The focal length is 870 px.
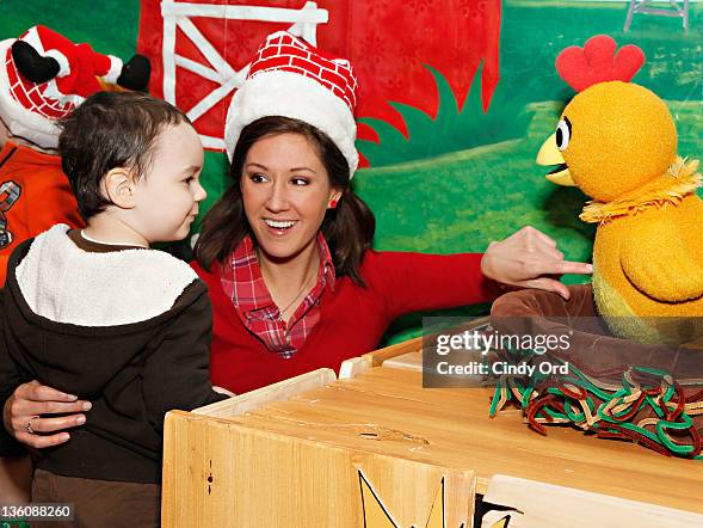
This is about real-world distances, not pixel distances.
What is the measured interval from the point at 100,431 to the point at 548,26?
0.88 meters

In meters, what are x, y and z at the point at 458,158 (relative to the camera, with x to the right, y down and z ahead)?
(0.18, -0.18, 1.45)

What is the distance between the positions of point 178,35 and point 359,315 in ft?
2.18

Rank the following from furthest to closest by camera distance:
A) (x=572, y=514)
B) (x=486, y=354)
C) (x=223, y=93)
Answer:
(x=223, y=93) → (x=486, y=354) → (x=572, y=514)

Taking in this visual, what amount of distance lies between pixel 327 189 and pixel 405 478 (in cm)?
72

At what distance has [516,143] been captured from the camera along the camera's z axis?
1387 mm

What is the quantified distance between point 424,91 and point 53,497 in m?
0.85

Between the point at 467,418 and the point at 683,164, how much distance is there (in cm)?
36

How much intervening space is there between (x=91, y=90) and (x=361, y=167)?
550mm

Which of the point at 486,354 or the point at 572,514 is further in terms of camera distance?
the point at 486,354

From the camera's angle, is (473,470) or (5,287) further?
(5,287)

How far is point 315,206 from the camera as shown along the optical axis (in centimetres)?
135

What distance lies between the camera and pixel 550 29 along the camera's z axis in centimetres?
134

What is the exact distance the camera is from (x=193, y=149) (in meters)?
1.09

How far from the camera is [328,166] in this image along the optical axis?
136 cm

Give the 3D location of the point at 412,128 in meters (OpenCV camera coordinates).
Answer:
(0.10, -0.23, 1.48)

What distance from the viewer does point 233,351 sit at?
4.50ft

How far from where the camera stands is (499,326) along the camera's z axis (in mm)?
943

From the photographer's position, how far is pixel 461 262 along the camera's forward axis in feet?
4.50

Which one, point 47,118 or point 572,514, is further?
point 47,118

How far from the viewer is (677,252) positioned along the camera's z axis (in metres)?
0.86

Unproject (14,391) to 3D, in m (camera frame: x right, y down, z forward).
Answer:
(-0.44, 0.16, 1.13)

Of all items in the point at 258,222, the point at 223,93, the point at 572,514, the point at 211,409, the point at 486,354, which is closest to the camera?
the point at 572,514
